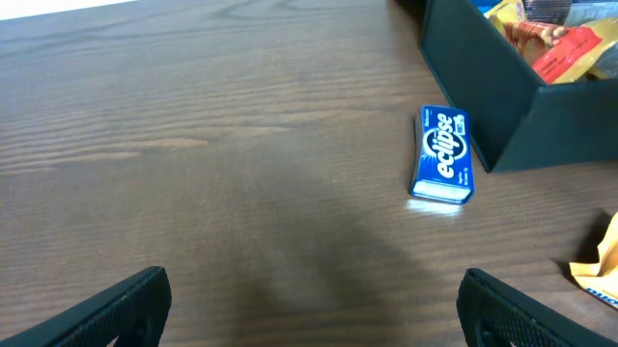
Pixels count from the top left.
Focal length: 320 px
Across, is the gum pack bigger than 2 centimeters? Yep
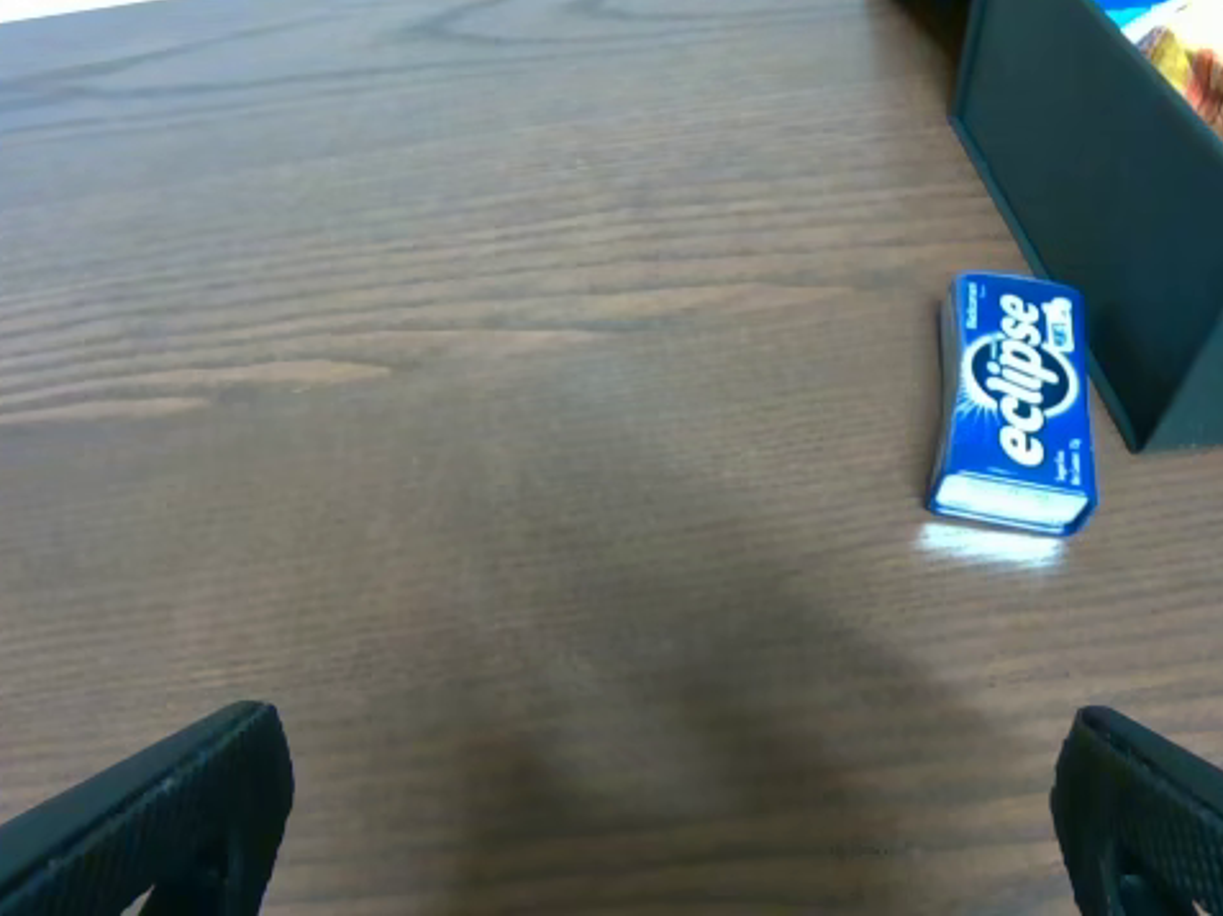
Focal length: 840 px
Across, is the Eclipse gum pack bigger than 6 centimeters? Nope
